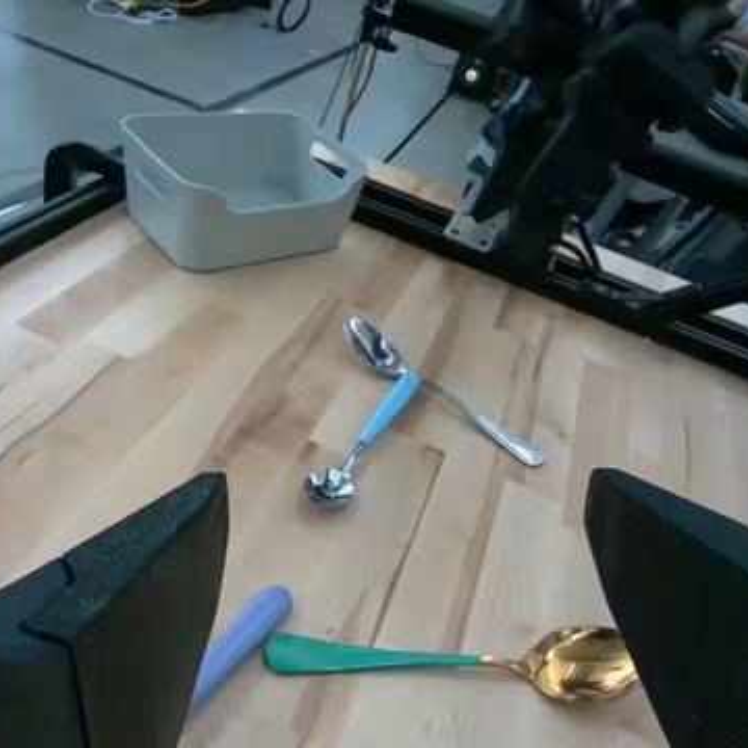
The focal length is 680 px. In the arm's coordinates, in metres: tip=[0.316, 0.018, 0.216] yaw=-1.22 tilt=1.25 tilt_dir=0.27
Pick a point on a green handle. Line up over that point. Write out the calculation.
Green handle: pixel (298, 655)
Spot straight below the gripper: below the picture
Gap right in the picture ≈ 0.019 m
Gap up in the picture ≈ 0.098 m
Picture right, in the arm's axes = (cos(yaw), sin(yaw)) = (cos(-1.22), sin(-1.22)) = (0.344, -0.939)
Picture up, in the arm's axes = (-sin(yaw), cos(yaw)) = (0.939, 0.344)
Move = gap right × picture right + gap up × picture up = 0.019 × (0.344, -0.939) + 0.098 × (0.939, 0.344) = (0.099, 0.016) m
Goal = tip + move = (0.316, 0.018) + (0.099, 0.016) = (0.415, 0.034) m
Distance to move = √(0.099² + 0.016²) = 0.100 m
Lined up before moving (within 0.02 m)? 0.100 ≥ 0.02, so no
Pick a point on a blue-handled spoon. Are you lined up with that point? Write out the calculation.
Blue-handled spoon: pixel (331, 487)
Spot straight below the gripper: below the picture
Gap right in the picture ≈ 0.032 m
Gap up in the picture ≈ 0.203 m
Picture right, in the arm's axes = (cos(yaw), sin(yaw)) = (cos(-1.22), sin(-1.22)) = (0.344, -0.939)
Picture up, in the arm's axes = (-sin(yaw), cos(yaw)) = (0.939, 0.344)
Move = gap right × picture right + gap up × picture up = 0.032 × (0.344, -0.939) + 0.203 × (0.939, 0.344) = (0.202, 0.040) m
Goal = tip + move = (0.316, 0.018) + (0.202, 0.040) = (0.518, 0.058) m
Distance to move = √(0.202² + 0.040²) = 0.206 m
Lined up (within 0.02 m)? 0.206 ≥ 0.02, so no
